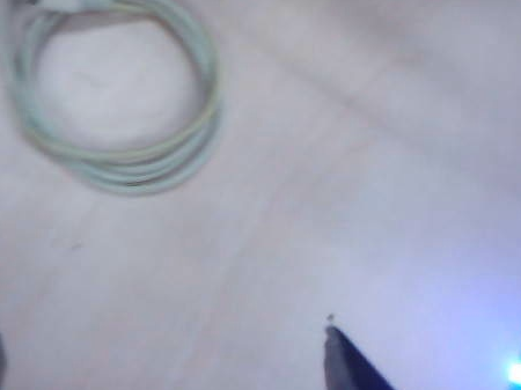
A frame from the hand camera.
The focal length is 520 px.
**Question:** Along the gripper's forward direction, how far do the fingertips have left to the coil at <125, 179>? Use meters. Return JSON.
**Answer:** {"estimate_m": 0.10}

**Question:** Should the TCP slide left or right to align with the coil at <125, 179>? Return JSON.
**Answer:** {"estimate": "left"}

